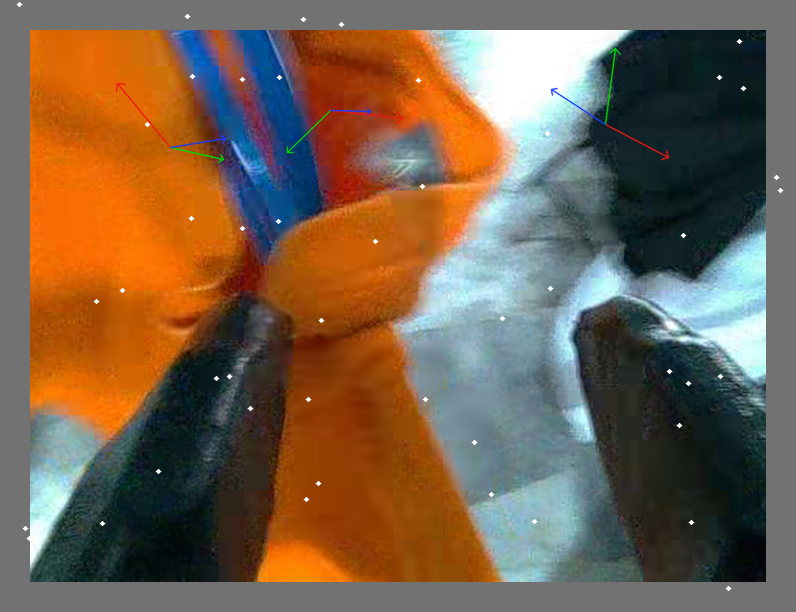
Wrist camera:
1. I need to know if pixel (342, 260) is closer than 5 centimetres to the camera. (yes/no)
no
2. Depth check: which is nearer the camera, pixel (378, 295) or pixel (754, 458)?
pixel (754, 458)
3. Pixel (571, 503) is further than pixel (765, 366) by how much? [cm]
around 32.3 centimetres
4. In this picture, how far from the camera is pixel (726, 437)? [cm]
around 6.4 centimetres
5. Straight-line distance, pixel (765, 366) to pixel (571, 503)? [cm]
around 43.6 centimetres
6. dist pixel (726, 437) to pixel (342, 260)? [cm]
around 6.6 centimetres
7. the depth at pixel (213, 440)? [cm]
around 6.4 centimetres
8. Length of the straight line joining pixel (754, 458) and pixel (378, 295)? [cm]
around 6.7 centimetres
